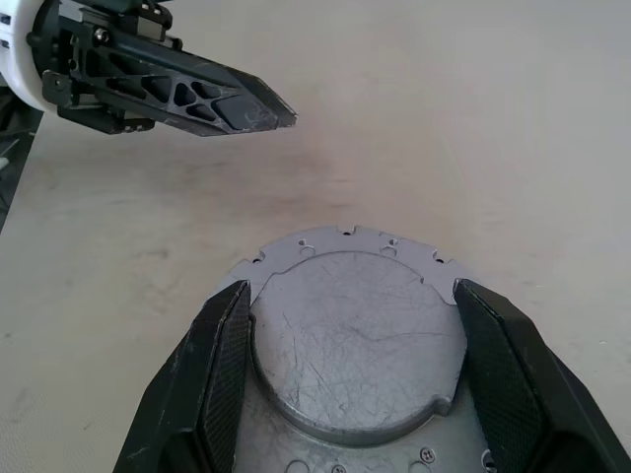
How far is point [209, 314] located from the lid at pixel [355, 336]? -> 3.5 cm
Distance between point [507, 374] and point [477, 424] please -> 1.7 cm
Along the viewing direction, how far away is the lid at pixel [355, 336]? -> 9.3 cm
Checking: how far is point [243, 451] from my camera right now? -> 8.0 cm
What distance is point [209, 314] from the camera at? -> 8.5 cm
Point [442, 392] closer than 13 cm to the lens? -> yes
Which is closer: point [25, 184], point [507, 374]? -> point [507, 374]
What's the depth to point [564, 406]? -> 6.2 cm
